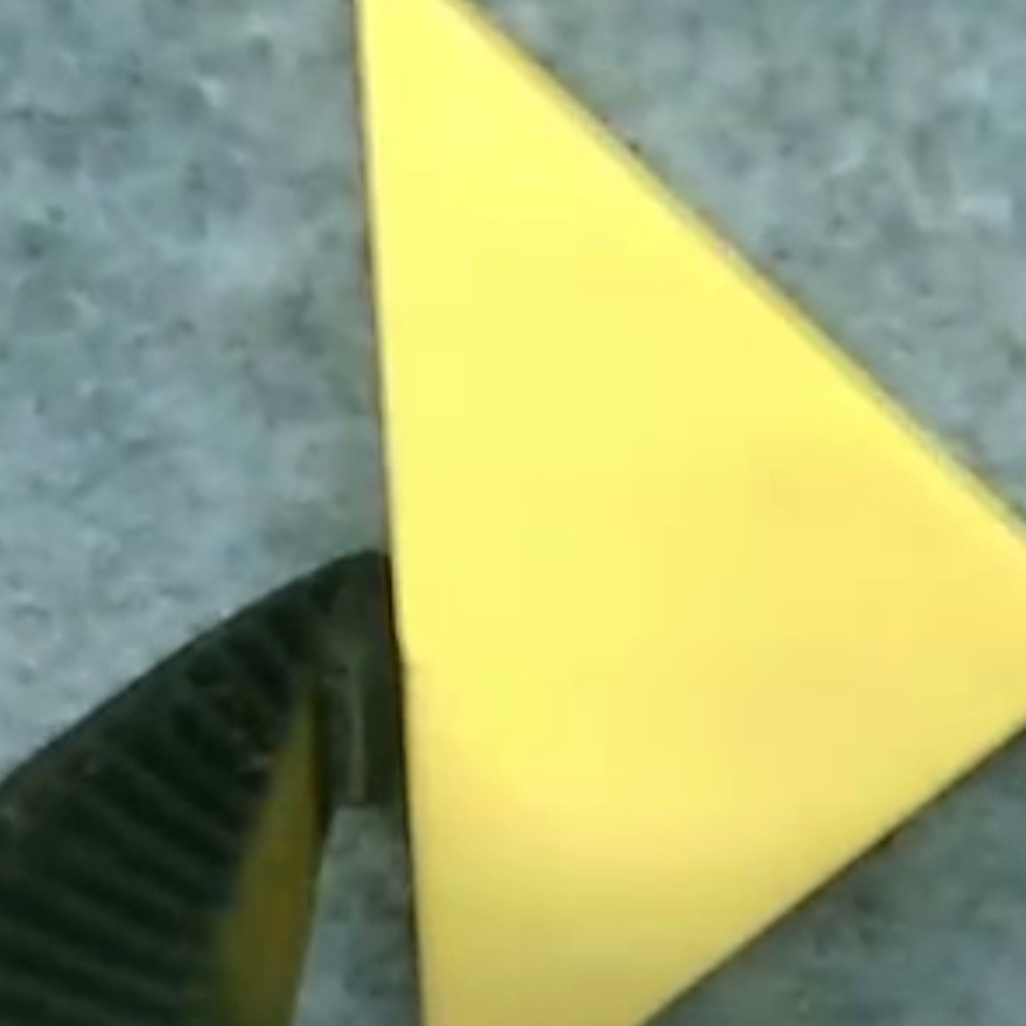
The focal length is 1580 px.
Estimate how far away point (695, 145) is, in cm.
10.1
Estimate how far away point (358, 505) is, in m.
0.111
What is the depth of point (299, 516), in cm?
11.2
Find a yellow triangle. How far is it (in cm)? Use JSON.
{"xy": [723, 621], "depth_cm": 10.3}
